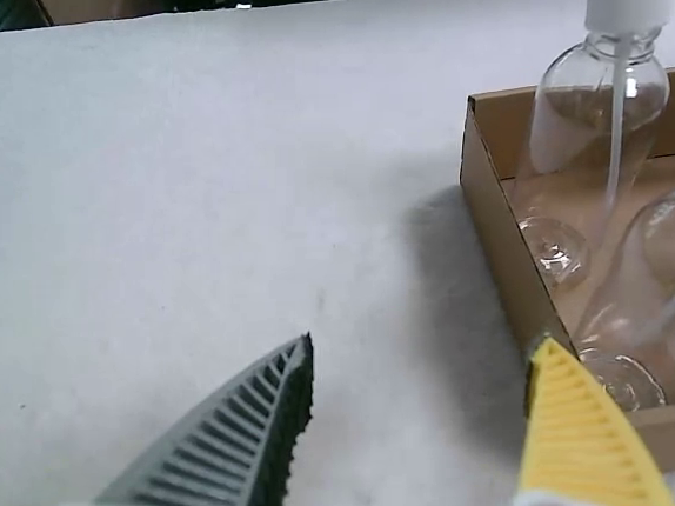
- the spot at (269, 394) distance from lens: 10.9 cm.
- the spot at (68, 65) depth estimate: 42.8 cm.
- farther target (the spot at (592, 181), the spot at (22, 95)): The spot at (22, 95).
